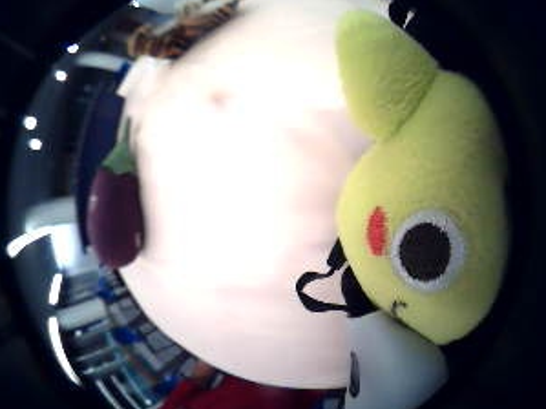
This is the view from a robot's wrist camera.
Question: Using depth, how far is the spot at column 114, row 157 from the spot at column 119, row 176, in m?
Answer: About 0.034 m.

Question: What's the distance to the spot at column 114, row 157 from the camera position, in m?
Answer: Looks like 0.104 m.

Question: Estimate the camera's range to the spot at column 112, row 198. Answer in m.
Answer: The depth is 0.091 m.

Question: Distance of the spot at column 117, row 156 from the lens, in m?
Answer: Close to 0.107 m.

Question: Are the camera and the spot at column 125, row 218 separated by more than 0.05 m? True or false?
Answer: true

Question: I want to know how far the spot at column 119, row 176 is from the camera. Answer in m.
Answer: I'd estimate 0.106 m.

